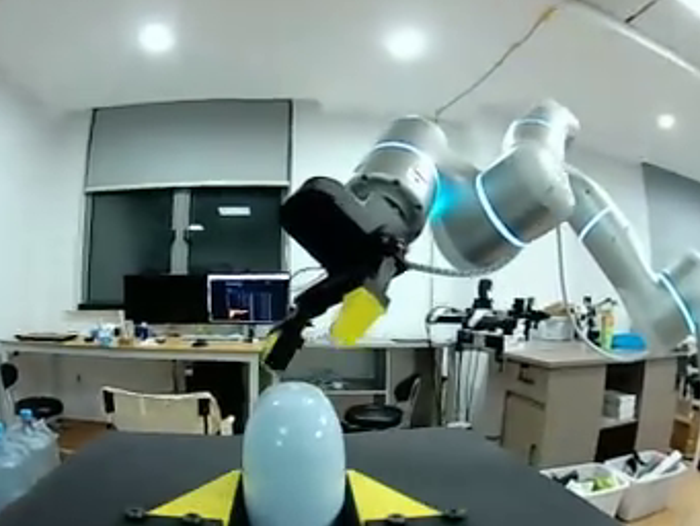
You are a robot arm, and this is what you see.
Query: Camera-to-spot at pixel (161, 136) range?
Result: roughly 2.95 meters
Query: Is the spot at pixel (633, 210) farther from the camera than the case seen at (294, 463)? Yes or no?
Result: yes
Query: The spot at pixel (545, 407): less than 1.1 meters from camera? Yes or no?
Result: no
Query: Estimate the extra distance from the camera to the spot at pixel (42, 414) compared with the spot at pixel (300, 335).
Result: roughly 1.31 meters
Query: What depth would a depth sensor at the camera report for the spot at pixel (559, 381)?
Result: roughly 1.71 meters
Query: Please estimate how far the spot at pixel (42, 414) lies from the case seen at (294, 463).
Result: roughly 2.34 meters
